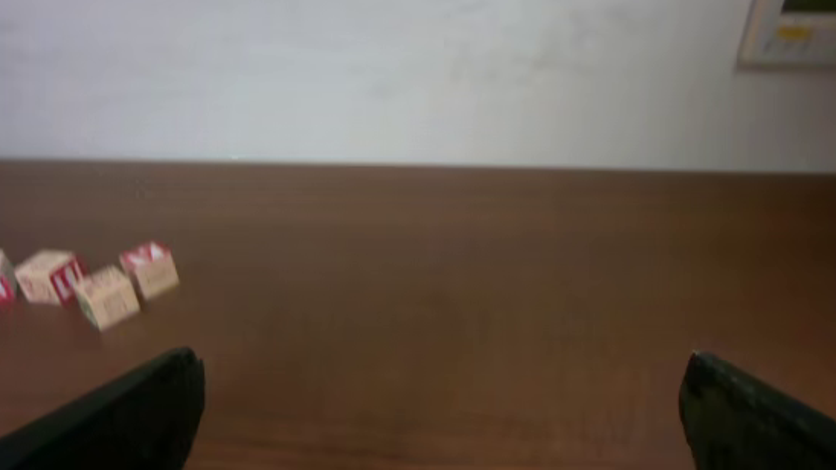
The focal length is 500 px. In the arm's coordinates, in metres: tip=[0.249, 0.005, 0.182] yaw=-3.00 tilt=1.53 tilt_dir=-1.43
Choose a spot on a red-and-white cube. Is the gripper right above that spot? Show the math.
Red-and-white cube: pixel (52, 272)
Going straight down, the gripper lands: below the image
Offset right in the image ≈ -0.311 m
Offset up in the image ≈ 0.247 m
Image right, in the arm's axes = (cos(yaw), sin(yaw)) = (cos(-3.00), sin(-3.00)) = (-0.990, -0.141)
Image up, in the arm's axes = (-sin(yaw), cos(yaw)) = (0.141, -0.990)
Move = offset right × image right + offset up × image up = -0.311 × (-0.990, -0.141) + 0.247 × (0.141, -0.990) = (0.343, -0.201) m
New position = tip + move = (0.249, 0.005) + (0.343, -0.201) = (0.592, -0.196) m
Distance to move = √(0.343² + (-0.201)²) = 0.398 m
Lined up (within 0.02 m)? 0.398 ≥ 0.02, so no
